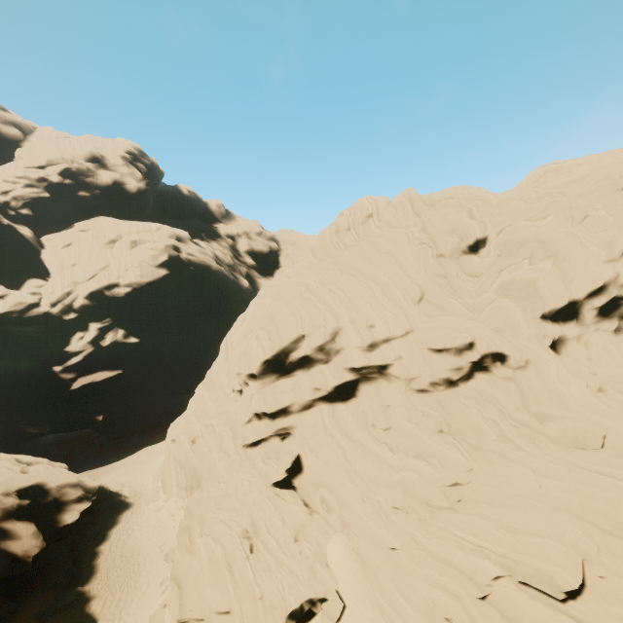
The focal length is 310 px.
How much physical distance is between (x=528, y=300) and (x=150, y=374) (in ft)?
200

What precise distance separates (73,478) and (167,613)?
56.3 ft

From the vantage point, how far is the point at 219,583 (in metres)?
18.2

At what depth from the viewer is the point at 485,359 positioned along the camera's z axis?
79.5 ft

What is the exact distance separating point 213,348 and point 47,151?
5458cm

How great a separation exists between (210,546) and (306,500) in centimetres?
826

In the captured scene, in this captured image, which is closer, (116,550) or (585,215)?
(585,215)

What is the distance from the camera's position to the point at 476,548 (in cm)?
1706

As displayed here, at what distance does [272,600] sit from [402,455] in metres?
12.2

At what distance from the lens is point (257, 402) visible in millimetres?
29438

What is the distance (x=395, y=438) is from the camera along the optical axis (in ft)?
81.9

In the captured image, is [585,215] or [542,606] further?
[585,215]

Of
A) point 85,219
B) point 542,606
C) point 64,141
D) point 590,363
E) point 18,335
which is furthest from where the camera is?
point 64,141

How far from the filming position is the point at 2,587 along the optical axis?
68.9ft

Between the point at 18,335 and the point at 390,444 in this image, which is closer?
the point at 390,444

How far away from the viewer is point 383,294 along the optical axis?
30.0 meters

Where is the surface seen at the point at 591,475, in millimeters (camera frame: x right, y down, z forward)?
(16270, 9536, 18109)

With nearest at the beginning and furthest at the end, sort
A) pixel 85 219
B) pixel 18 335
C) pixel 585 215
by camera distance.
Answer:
pixel 585 215
pixel 18 335
pixel 85 219

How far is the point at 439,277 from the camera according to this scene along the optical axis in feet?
101

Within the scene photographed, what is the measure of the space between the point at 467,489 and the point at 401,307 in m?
14.8

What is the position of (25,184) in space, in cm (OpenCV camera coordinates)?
(-5520, -2455, 6019)

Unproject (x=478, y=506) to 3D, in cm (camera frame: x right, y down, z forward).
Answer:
(1010, 1181, 1884)

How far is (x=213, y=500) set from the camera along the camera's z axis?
2428 cm
